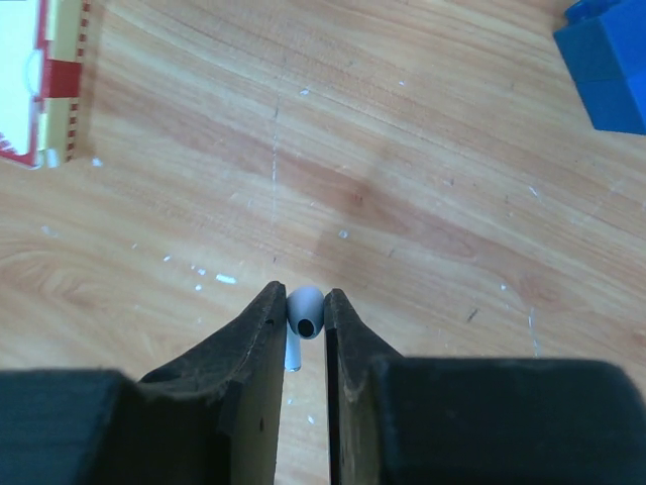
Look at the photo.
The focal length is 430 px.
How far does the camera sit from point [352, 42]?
Point [352, 42] sits about 6.0 inches away.
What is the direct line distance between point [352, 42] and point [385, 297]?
About 3.9 inches apart.
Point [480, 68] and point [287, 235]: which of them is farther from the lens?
Point [287, 235] is the more distant one.
